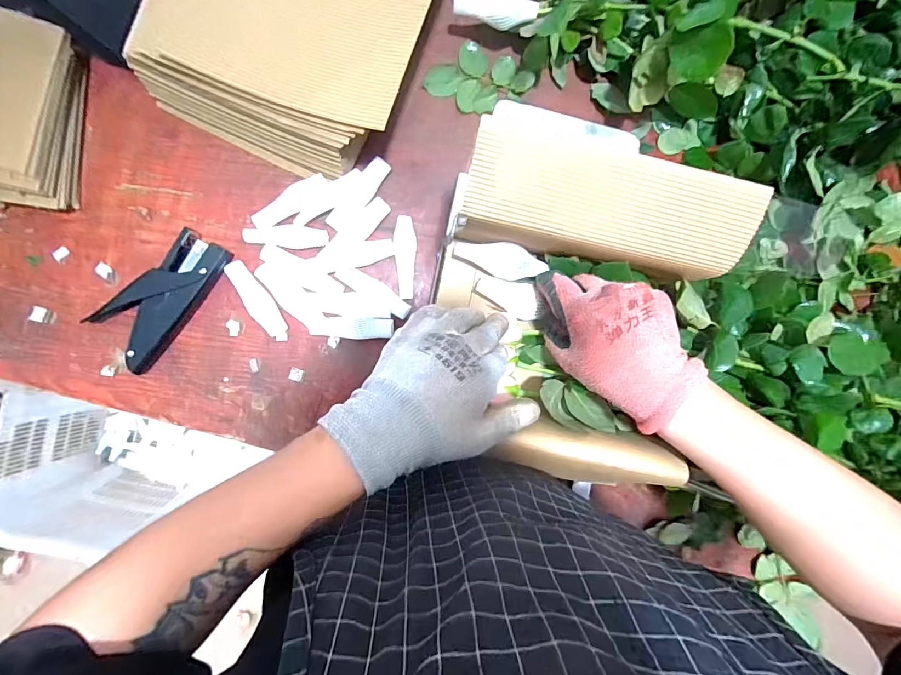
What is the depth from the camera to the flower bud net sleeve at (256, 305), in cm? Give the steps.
Opposite edges: (230, 262), (285, 340)
Real span across the line of sight ≈ 10.2 cm
Span in the image = √((285 − 230)² + (340 − 262)²) = 95 px
Focal length ≈ 410 px
Distance = focal length × real span / span in the image = 410 × 10.2 / 95 = 44.0 cm
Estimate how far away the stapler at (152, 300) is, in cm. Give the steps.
Opposite edges: (124, 361), (233, 256)
Real span across the line of sight ≈ 15.6 cm
Span in the image = √((233 − 124)² + (361 − 256)²) = 151 px
Distance = focal length × real span / span in the image = 410 × 15.6 / 151 = 42.4 cm
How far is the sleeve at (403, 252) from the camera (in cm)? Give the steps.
Opposite edges: (401, 215), (410, 301)
Real span across the line of sight ≈ 9.5 cm
Span in the image = √((410 − 401)² + (301 − 215)²) = 86 px
Distance = focal length × real span / span in the image = 410 × 9.5 / 86 = 45.3 cm
